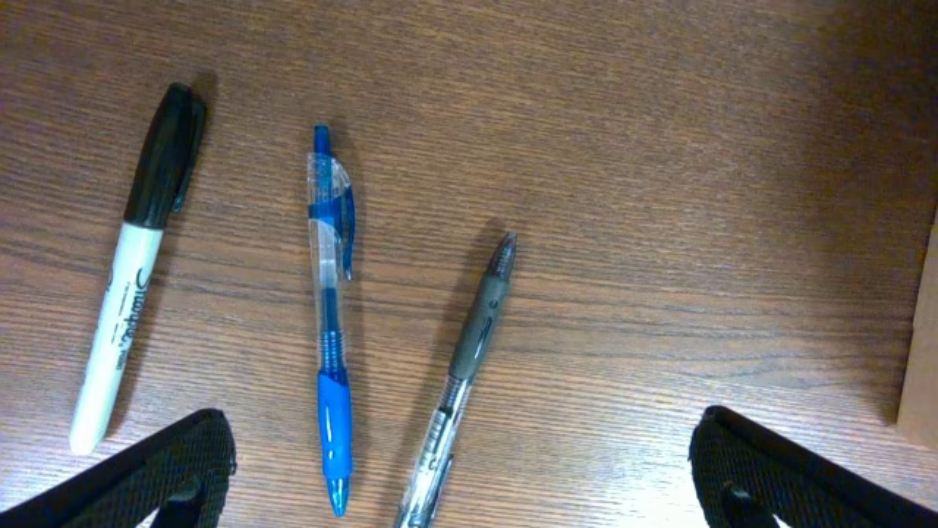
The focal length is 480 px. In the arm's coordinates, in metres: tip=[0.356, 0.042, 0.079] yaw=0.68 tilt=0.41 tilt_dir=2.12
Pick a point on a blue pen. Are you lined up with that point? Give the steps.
Blue pen: at (327, 178)
Spot straight below the gripper: (455, 344)
Gap right in the picture: about -0.045 m
Gap up in the picture: about 0.060 m
Picture right, in the arm's axes = (cos(yaw), sin(yaw)) = (cos(0.68), sin(0.68)) = (0.778, 0.629)
Picture up, in the arm's axes = (-sin(yaw), cos(yaw)) = (-0.629, 0.778)
Move = gap right * picture right + gap up * picture up = -0.045 * (0.778, 0.629) + 0.060 * (-0.629, 0.778) = (-0.073, 0.018) m
New position = tip + move = (0.356, 0.042) + (-0.073, 0.018) = (0.283, 0.060) m
Distance to move = sqrt((-0.073)^2 + 0.018^2) = 0.075 m
Lined up (within 0.02 m)? 0.075 >= 0.02, so no
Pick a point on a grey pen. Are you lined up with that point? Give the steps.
Grey pen: at (428, 478)
Spot straight below the gripper: (455, 344)
Gap right in the picture: about -0.010 m
Gap up in the picture: about -0.051 m
Picture right, in the arm's axes = (cos(yaw), sin(yaw)) = (cos(0.68), sin(0.68)) = (0.778, 0.629)
Picture up, in the arm's axes = (-sin(yaw), cos(yaw)) = (-0.629, 0.778)
Move = gap right * picture right + gap up * picture up = -0.010 * (0.778, 0.629) + (-0.051) * (-0.629, 0.778) = (0.024, -0.046) m
New position = tip + move = (0.356, 0.042) + (0.024, -0.046) = (0.380, -0.004) m
Distance to move = sqrt(0.024^2 + (-0.046)^2) = 0.052 m
Lined up (within 0.02 m)? 0.052 >= 0.02, so no
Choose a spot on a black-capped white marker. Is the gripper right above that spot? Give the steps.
Black-capped white marker: at (173, 137)
Spot straight below the gripper: (455, 344)
Gap right in the picture: about -0.096 m
Gap up in the picture: about 0.072 m
Picture right, in the arm's axes = (cos(yaw), sin(yaw)) = (cos(0.68), sin(0.68)) = (0.778, 0.629)
Picture up, in the arm's axes = (-sin(yaw), cos(yaw)) = (-0.629, 0.778)
Move = gap right * picture right + gap up * picture up = -0.096 * (0.778, 0.629) + 0.072 * (-0.629, 0.778) = (-0.120, -0.004) m
New position = tip + move = (0.356, 0.042) + (-0.120, -0.004) = (0.236, 0.038) m
Distance to move = sqrt((-0.120)^2 + (-0.004)^2) = 0.120 m
Lined up (within 0.02 m)? 0.120 >= 0.02, so no
